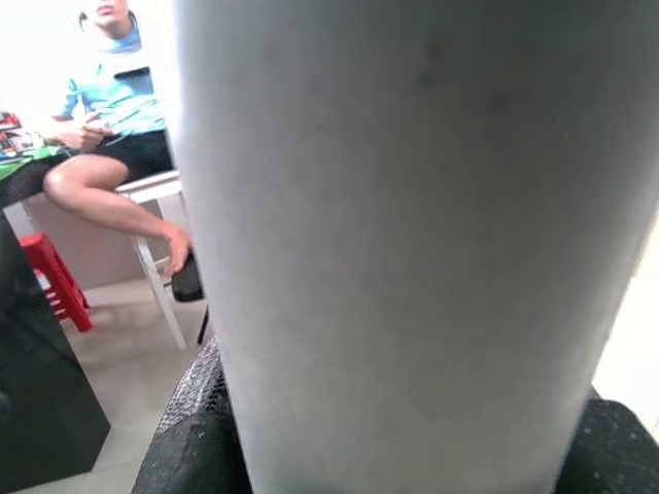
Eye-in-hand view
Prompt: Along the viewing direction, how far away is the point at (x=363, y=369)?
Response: 5.3 centimeters.

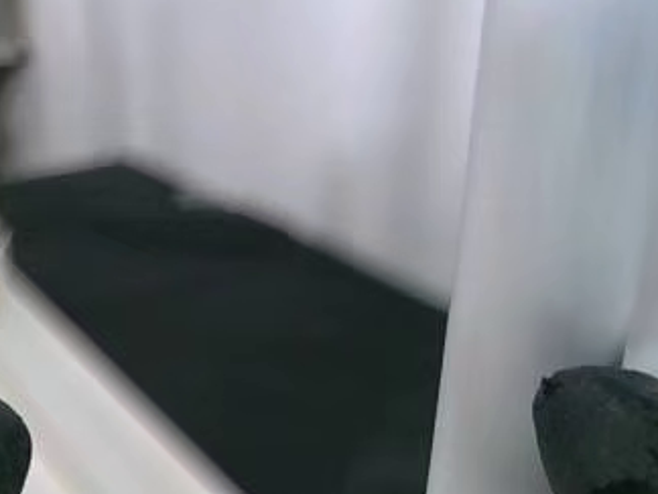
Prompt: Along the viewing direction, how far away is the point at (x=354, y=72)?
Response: 73.2 centimeters.

